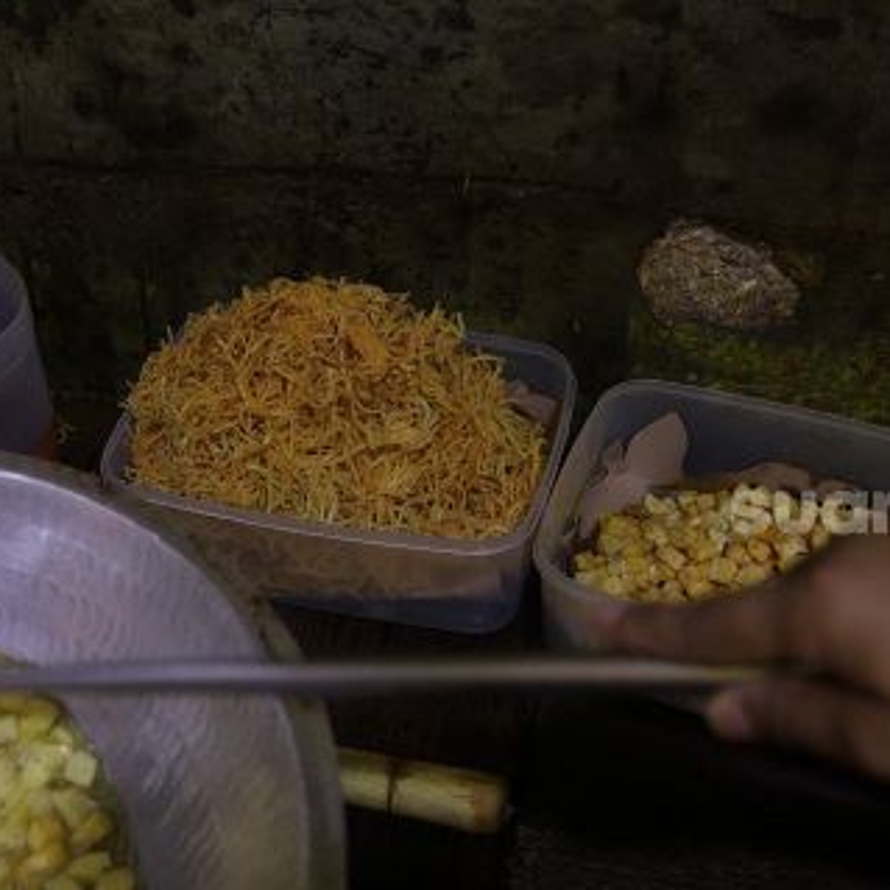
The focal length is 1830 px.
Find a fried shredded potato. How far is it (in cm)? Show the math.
Position in the image: (333, 414)
Endpoints: (138, 380), (539, 447)
Apparent size = sqrt((539 - 138)^2 + (447 - 380)^2) = 407 px
Physical size: about 21.2 cm
Depth = focal length * physical size / apparent size = 1830 * 21.2 / 407 = 95.3 cm
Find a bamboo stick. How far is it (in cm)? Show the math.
Position in the image: (425, 790)
Endpoints: (338, 771), (506, 810)
Apparent size = sqrt((506 - 338)^2 + (810 - 771)^2) = 172 px
Physical size: about 7.4 cm
Depth = focal length * physical size / apparent size = 1830 * 7.4 / 172 = 78.7 cm
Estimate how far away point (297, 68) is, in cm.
92.7
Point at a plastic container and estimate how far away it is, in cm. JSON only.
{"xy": [726, 453], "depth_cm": 98.6}
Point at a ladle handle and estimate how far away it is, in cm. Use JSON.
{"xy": [316, 679], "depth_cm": 58.6}
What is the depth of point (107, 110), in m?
0.974
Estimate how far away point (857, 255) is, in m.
0.914
